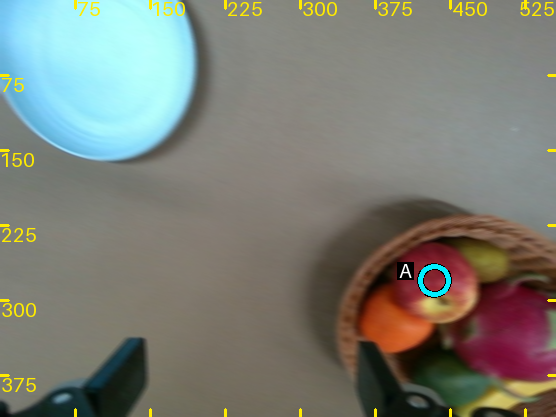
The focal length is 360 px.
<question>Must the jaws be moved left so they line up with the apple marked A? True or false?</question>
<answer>false</answer>
